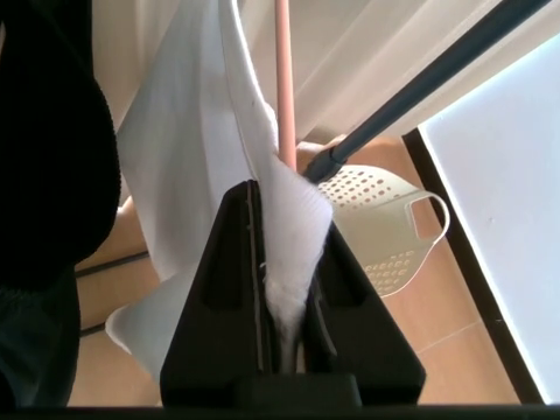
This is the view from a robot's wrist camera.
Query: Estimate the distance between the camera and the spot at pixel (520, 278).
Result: Around 1.30 m.
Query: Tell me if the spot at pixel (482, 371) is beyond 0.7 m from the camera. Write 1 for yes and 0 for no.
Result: 1
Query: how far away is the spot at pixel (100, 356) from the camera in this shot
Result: 0.99 m or so.
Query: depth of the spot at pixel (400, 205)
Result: It's roughly 1.17 m from the lens.
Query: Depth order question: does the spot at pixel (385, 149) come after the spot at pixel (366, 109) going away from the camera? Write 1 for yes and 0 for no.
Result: 1
